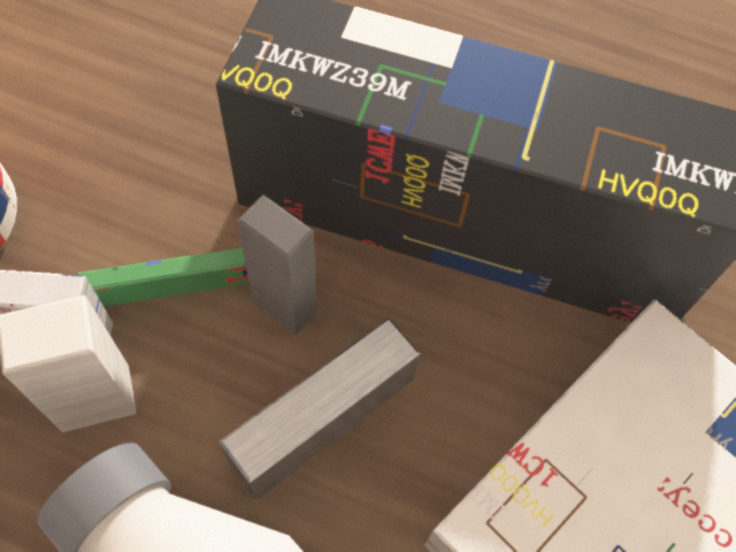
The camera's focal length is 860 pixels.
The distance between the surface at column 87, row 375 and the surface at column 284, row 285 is 0.057 meters.
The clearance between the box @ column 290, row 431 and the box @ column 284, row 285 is 0.020 meters.
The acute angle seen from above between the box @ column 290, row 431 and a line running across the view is 39 deg.
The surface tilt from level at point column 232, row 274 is 90 deg.
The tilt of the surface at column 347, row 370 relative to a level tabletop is 0 deg.
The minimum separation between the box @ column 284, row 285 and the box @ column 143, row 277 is 0.005 meters.
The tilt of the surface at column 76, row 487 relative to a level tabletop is 7 deg.
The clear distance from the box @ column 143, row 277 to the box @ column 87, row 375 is 0.021 meters.
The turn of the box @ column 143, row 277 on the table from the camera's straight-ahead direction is 75 deg.
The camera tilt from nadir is 26 deg.
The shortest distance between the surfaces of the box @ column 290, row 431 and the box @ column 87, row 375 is 0.031 meters.
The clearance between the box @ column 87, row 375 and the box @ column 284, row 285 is 0.042 meters.
